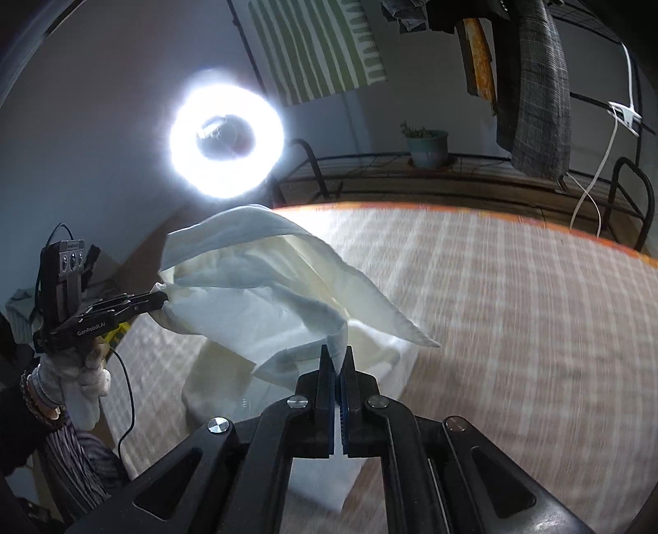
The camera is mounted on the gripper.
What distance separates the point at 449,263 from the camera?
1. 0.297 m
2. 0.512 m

1. 0.297 m

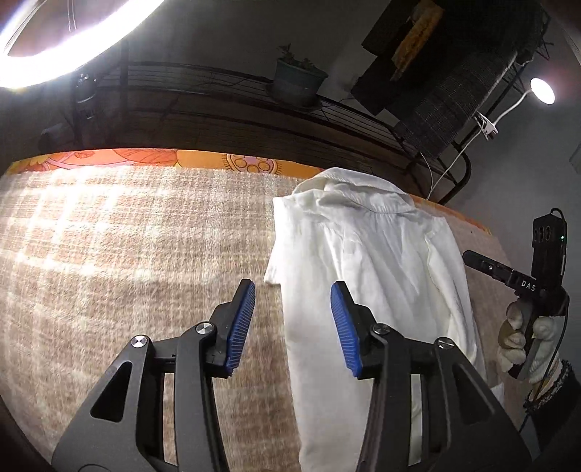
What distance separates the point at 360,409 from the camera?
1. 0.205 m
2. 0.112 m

2. 0.112 m

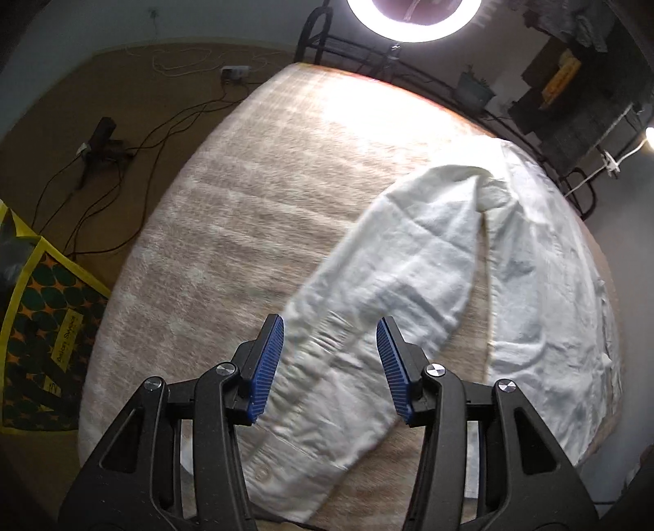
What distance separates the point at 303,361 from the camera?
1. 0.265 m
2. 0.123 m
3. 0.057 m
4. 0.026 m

2. 0.123 m

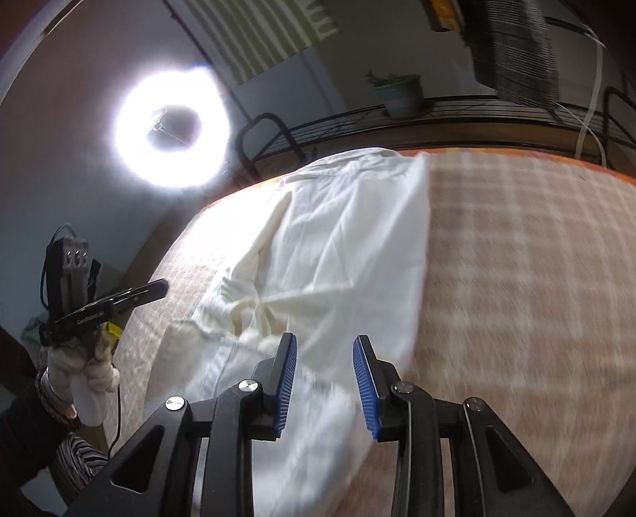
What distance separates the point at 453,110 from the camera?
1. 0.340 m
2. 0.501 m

2. 0.501 m

